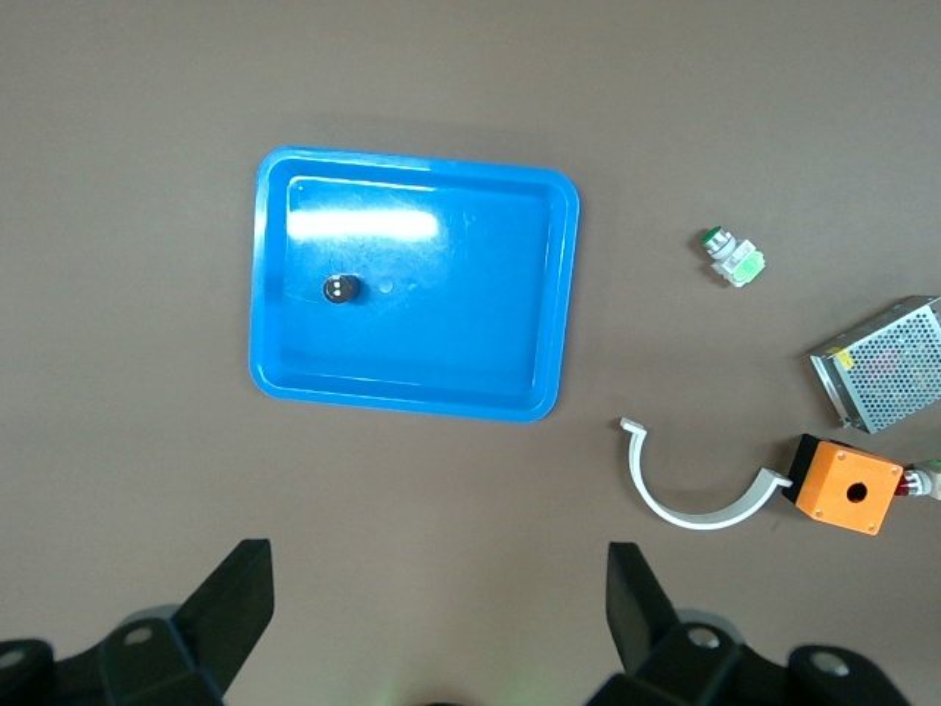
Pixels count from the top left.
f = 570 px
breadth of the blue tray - 0.332 meters.
